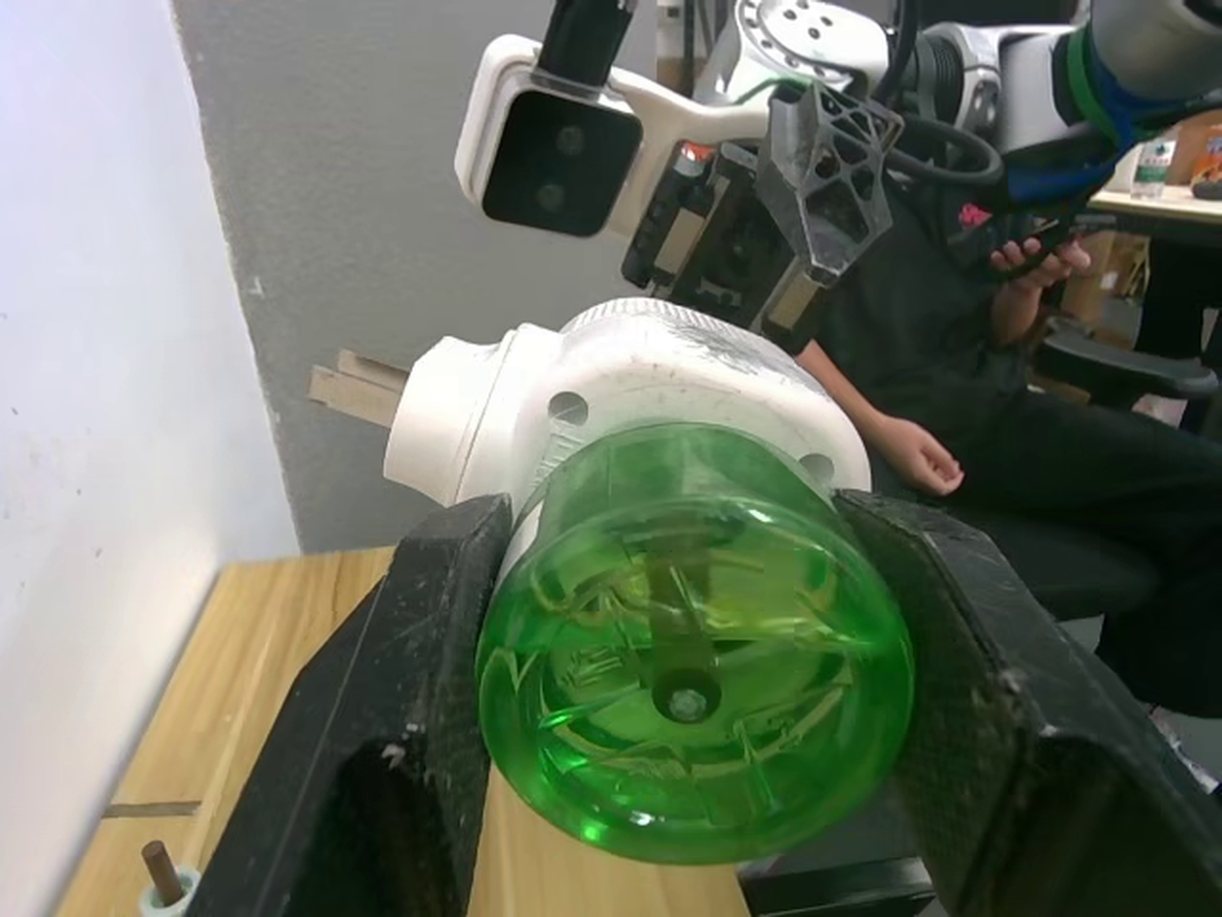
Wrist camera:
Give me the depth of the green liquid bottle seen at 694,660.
roughly 7.2 cm
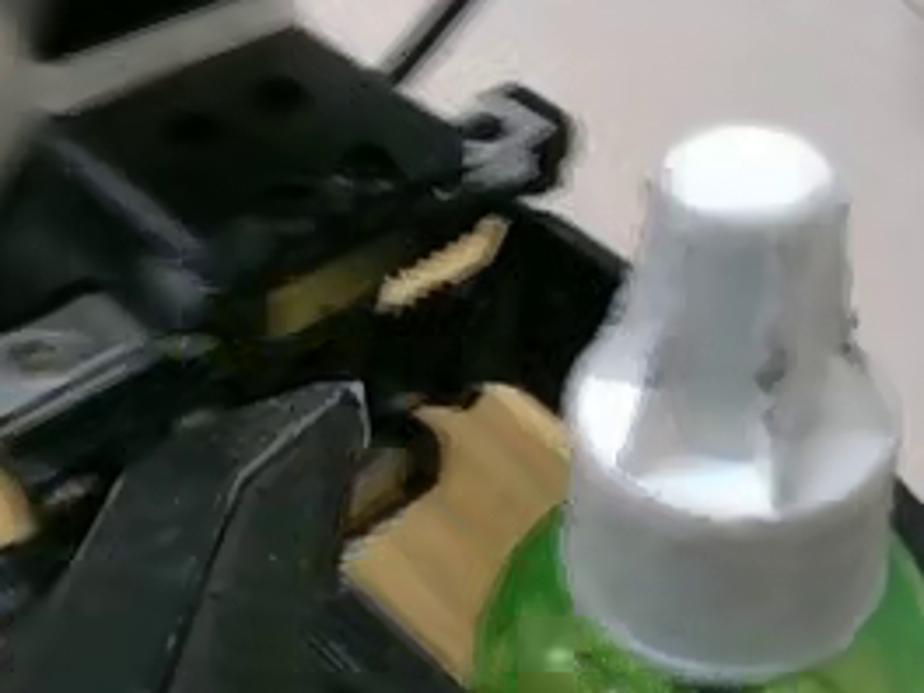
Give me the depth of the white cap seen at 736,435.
roughly 10.0 cm
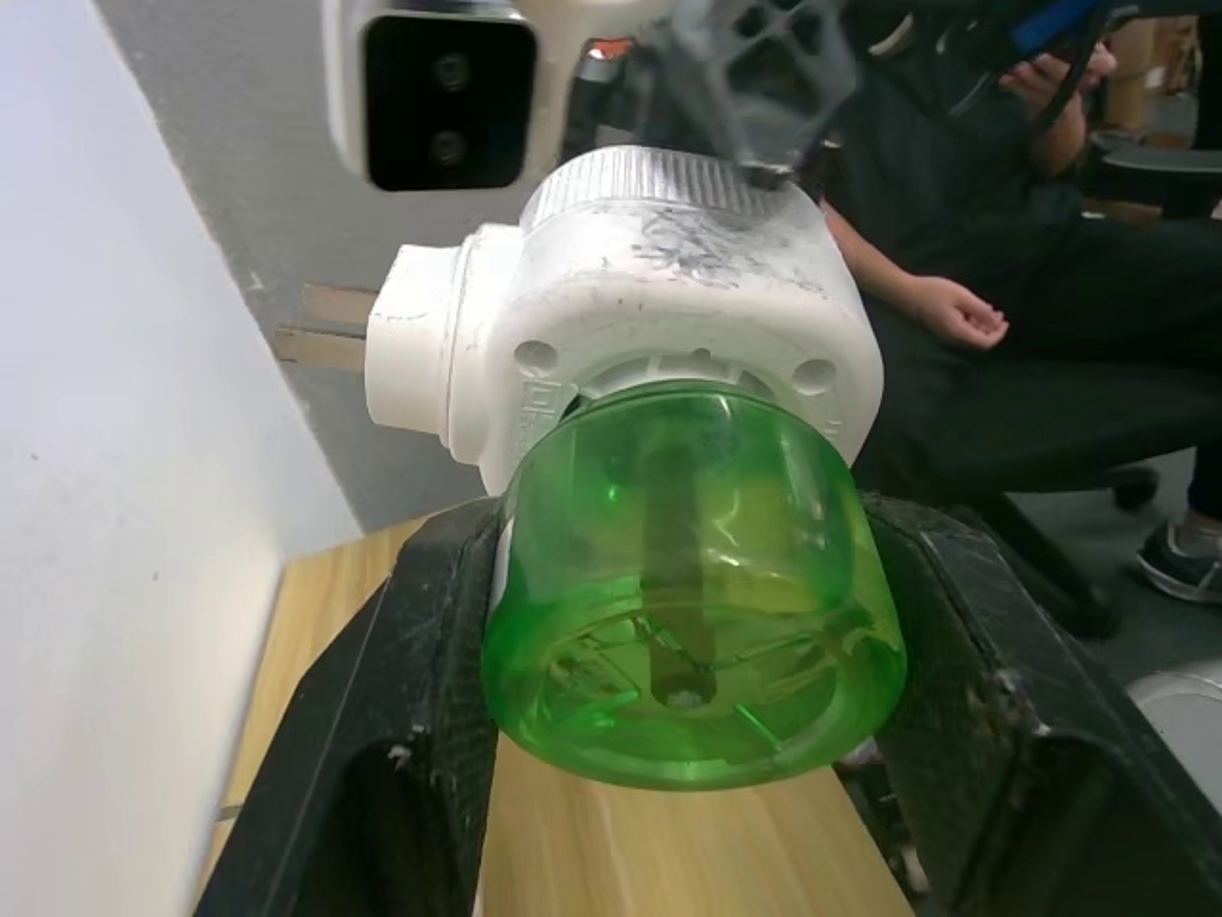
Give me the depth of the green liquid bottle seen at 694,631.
roughly 7.0 cm
